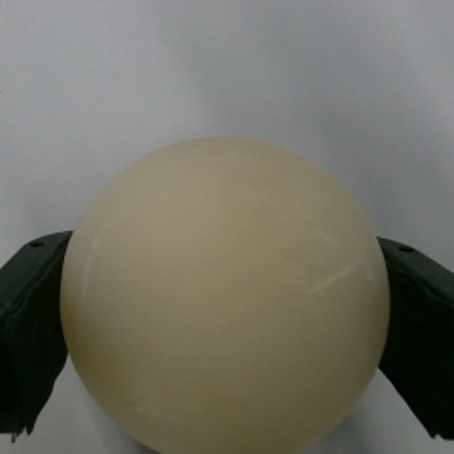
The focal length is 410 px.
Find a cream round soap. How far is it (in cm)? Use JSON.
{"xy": [226, 301], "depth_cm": 7.0}
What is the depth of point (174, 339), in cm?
7.1
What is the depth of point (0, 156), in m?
0.11
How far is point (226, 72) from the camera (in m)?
0.11
